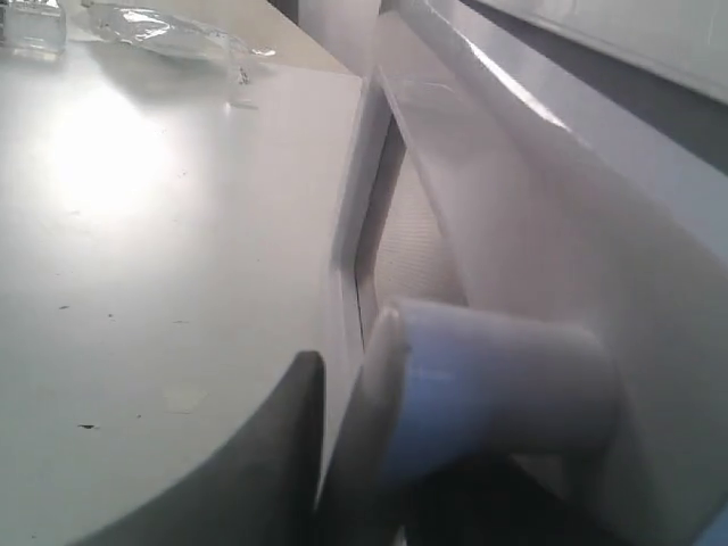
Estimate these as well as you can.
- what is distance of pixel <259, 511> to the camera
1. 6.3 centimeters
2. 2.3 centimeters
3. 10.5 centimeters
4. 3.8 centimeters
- 1
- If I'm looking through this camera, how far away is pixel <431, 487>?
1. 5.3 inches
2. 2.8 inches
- 2
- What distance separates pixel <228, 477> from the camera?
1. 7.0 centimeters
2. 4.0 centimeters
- 1
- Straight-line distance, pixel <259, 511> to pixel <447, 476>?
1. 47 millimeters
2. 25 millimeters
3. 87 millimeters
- 2
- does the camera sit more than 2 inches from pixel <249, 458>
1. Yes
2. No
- 1
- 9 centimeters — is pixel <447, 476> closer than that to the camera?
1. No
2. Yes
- 2
